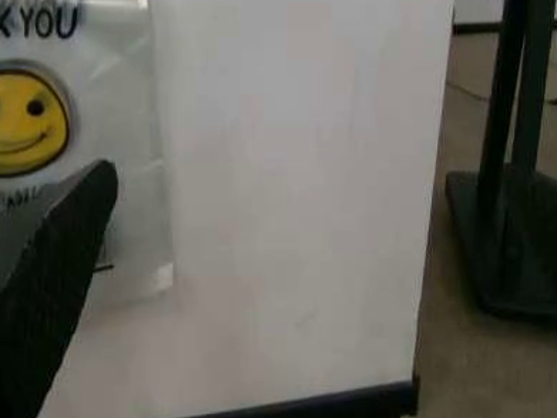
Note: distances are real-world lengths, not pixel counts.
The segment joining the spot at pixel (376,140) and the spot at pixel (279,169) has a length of 0.128 meters.
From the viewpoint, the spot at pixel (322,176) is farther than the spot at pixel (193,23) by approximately 0.093 meters.
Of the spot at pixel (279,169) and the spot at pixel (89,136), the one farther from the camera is the spot at pixel (279,169).
